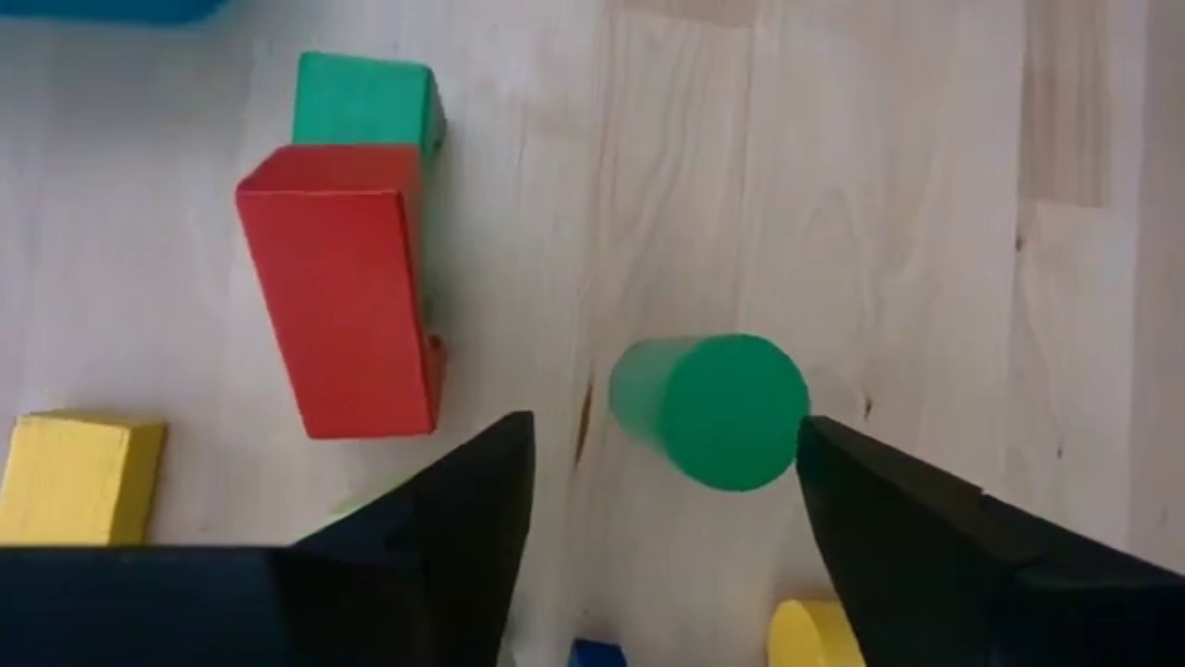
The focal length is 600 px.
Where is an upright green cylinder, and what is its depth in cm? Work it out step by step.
Location: (713, 412)
Opposite edges: (709, 336), (709, 486)
Apparent span = 486 - 336 = 150 px
Actual span ≈ 2.8 cm
Distance = focal length · actual span / apparent span = 600 · 2.8 / 150 = 11.2 cm
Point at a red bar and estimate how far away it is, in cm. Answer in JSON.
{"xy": [343, 286], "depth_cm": 11.7}
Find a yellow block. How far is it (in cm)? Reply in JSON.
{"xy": [74, 480], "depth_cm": 13.8}
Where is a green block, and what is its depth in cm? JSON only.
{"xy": [367, 100], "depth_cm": 13.5}
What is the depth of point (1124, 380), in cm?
20.0
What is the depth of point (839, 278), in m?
0.185
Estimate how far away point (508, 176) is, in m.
0.170
